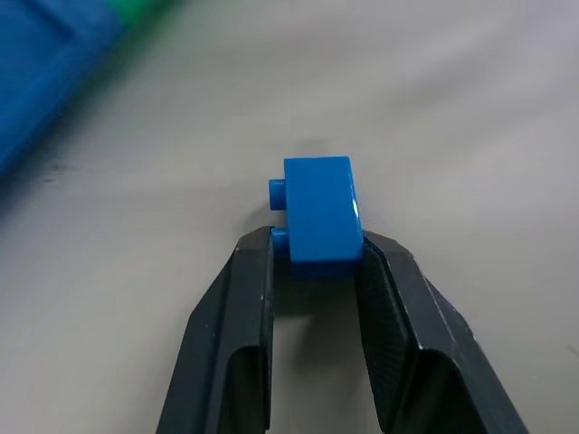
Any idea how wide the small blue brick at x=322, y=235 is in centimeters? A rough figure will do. 2
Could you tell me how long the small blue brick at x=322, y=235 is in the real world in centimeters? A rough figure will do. 3
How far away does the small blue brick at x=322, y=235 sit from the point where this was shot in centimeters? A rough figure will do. 8
